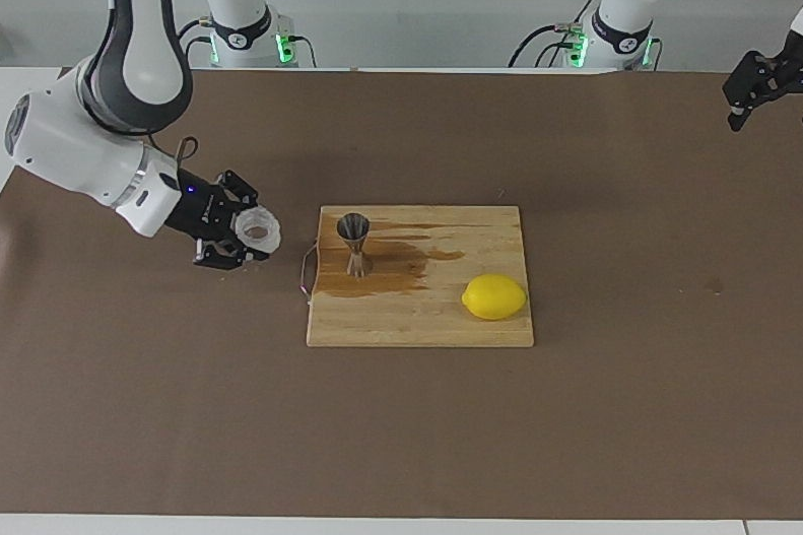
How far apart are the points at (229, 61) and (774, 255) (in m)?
1.106
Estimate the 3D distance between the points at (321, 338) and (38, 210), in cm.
54.6
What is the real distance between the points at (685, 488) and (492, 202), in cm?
49.8
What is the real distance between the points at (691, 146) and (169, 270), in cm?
92.6
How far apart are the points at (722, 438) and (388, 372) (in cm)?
46.1
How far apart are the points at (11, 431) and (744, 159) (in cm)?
122.4
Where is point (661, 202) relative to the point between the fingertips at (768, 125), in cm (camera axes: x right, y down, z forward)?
0.0, 10.0, 32.7
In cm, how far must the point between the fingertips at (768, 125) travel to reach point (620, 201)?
35.6
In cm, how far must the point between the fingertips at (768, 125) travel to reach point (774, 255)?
36.5
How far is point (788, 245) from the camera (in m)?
1.021
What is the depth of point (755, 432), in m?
0.845
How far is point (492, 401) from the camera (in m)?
0.865
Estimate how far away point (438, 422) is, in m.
0.847
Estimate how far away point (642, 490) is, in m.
0.799
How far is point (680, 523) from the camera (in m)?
0.777
